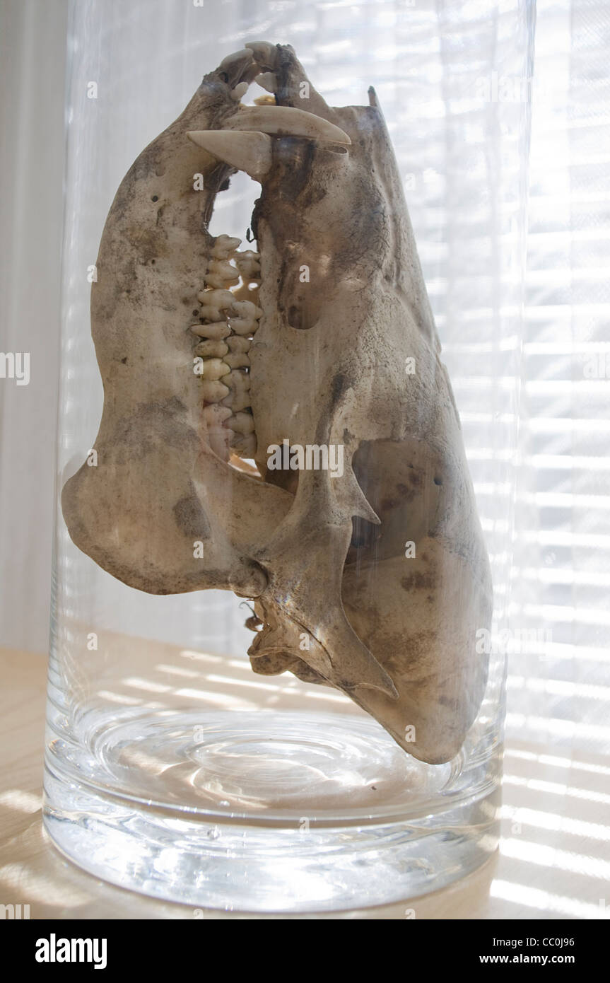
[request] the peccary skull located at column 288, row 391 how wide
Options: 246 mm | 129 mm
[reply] 129 mm
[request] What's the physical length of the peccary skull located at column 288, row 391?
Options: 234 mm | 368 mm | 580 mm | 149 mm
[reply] 234 mm
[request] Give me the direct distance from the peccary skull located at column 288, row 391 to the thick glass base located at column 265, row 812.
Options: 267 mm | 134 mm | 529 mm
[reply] 134 mm
